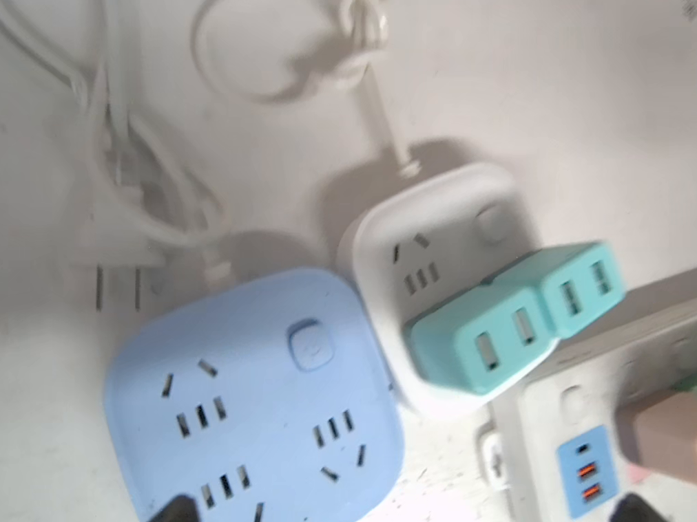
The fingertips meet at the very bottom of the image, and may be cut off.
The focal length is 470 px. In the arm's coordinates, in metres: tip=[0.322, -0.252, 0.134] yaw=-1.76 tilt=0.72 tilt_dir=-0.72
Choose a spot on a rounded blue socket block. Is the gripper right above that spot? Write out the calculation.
Rounded blue socket block: at (264, 437)
Where the gripper would land: (298, 430)
Gap right in the image: about -0.012 m
Gap up in the image: about -0.001 m
Image right, in the arm's axes = (cos(yaw), sin(yaw)) = (cos(-1.76), sin(-1.76)) = (-0.188, -0.982)
Image up, in the arm's axes = (-sin(yaw), cos(yaw)) = (0.982, -0.188)
Move = gap right * image right + gap up * image up = -0.012 * (-0.188, -0.982) + (-0.001) * (0.982, -0.188) = (0.001, 0.012) m
Target = tip + move = (0.322, -0.252) + (0.001, 0.012) = (0.323, -0.240) m
Distance to move = sqrt(0.001^2 + 0.012^2) = 0.012 m
Lined up (within 0.02 m)? 0.012 < 0.02, so yes
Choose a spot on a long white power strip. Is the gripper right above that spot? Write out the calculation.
Long white power strip: at (609, 371)
Where the gripper would land: (298, 430)
Gap right in the image: about 0.161 m
Gap up in the image: about 0.014 m
Image right, in the arm's axes = (cos(yaw), sin(yaw)) = (cos(-1.76), sin(-1.76)) = (-0.188, -0.982)
Image up, in the arm's axes = (-sin(yaw), cos(yaw)) = (0.982, -0.188)
Move = gap right * image right + gap up * image up = 0.161 * (-0.188, -0.982) + 0.014 * (0.982, -0.188) = (-0.017, -0.161) m
Target = tip + move = (0.322, -0.252) + (-0.017, -0.161) = (0.305, -0.413) m
Distance to move = sqrt((-0.017)^2 + (-0.161)^2) = 0.162 m
Lined up (within 0.02 m)? 0.162 >= 0.02, so no
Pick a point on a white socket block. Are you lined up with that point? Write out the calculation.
White socket block: at (439, 236)
Where the gripper would land: (298, 430)
Gap right in the image: about 0.061 m
Gap up in the image: about 0.074 m
Image right, in the arm's axes = (cos(yaw), sin(yaw)) = (cos(-1.76), sin(-1.76)) = (-0.188, -0.982)
Image up, in the arm's axes = (-sin(yaw), cos(yaw)) = (0.982, -0.188)
Move = gap right * image right + gap up * image up = 0.061 * (-0.188, -0.982) + 0.074 * (0.982, -0.188) = (0.061, -0.074) m
Target = tip + move = (0.322, -0.252) + (0.061, -0.074) = (0.383, -0.326) m
Distance to move = sqrt(0.061^2 + (-0.074)^2) = 0.096 m
Lined up (within 0.02 m)? 0.096 >= 0.02, so no
